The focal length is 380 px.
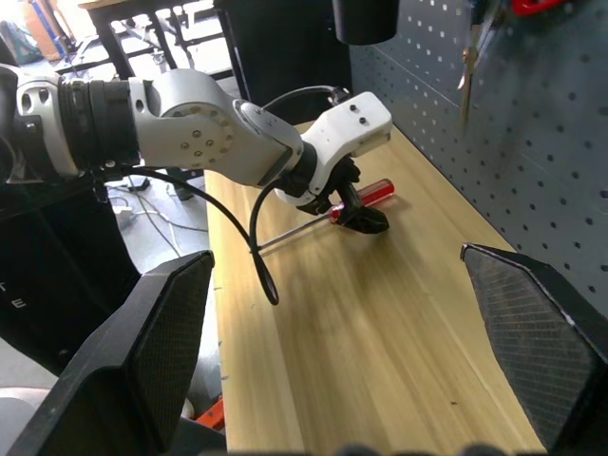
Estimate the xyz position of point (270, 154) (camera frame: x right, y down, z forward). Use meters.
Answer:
(-0.023, -0.060, 0.301)

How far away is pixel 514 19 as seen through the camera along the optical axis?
0.28 m

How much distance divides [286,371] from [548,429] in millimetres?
277

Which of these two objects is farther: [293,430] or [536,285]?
[293,430]

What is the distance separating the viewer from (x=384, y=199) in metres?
0.47

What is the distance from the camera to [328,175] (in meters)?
0.34

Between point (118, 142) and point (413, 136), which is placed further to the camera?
point (413, 136)

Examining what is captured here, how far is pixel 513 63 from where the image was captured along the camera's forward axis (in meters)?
0.29

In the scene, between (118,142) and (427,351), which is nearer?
(118,142)

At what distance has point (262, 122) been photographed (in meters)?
0.29

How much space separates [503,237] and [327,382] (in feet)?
0.77

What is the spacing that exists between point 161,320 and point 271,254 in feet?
1.20

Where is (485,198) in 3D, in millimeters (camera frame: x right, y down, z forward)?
(197, -33, 393)

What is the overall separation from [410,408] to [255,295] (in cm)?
18.6

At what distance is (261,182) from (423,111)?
27.1 centimetres

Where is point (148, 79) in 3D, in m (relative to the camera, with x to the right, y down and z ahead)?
(-0.102, -0.102, 0.252)

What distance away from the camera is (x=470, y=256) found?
103mm

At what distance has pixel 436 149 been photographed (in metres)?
0.47

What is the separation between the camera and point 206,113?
0.25 meters

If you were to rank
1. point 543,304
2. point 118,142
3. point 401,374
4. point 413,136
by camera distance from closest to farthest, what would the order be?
point 543,304, point 118,142, point 401,374, point 413,136

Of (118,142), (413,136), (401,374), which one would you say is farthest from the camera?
(413,136)

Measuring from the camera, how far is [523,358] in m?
0.08

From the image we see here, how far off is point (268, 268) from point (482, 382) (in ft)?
0.77
